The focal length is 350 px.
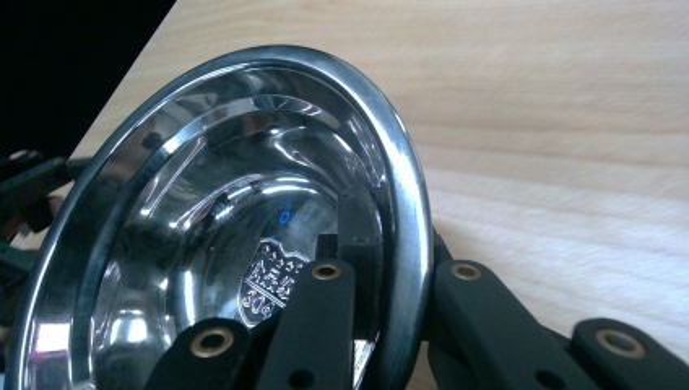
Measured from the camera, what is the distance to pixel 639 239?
0.099 meters

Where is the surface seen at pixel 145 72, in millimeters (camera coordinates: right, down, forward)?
(-235, -145, 416)

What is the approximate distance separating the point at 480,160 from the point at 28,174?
31.0cm

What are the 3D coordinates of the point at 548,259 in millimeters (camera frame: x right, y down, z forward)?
(64, 20, 109)

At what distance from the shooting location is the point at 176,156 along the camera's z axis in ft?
0.494

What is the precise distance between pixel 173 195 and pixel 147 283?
0.123ft

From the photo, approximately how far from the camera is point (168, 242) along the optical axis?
150 mm

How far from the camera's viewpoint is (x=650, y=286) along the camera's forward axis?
0.308ft

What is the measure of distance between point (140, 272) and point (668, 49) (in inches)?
8.23

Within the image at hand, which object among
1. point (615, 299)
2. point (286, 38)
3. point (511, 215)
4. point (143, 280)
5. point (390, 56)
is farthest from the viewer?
point (286, 38)

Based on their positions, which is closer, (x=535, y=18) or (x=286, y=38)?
(x=535, y=18)

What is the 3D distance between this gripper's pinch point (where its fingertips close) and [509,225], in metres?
0.048

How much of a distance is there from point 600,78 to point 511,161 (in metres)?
0.043

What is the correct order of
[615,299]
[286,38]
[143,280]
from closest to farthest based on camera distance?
[615,299]
[143,280]
[286,38]

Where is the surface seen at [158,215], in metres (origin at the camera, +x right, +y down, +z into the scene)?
(-0.079, 0.009, 0.150)

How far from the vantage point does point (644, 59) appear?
0.396 feet

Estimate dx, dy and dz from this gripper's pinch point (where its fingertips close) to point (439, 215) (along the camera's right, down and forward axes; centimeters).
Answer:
(2.8, 0.1, 2.3)

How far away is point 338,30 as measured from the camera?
0.756 ft

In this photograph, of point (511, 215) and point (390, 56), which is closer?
point (511, 215)

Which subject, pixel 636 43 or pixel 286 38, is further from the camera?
pixel 286 38

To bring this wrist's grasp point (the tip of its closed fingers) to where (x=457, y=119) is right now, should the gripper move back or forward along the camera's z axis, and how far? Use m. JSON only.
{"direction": "forward", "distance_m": 0.038}

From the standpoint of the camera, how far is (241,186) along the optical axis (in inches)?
6.06

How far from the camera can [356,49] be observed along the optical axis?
8.28 inches

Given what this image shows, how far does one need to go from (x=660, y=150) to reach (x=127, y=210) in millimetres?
190

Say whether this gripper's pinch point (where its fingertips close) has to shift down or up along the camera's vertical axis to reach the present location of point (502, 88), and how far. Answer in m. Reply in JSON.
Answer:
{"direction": "up", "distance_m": 0.050}

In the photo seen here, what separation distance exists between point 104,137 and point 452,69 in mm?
388

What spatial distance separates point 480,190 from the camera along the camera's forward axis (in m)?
0.131
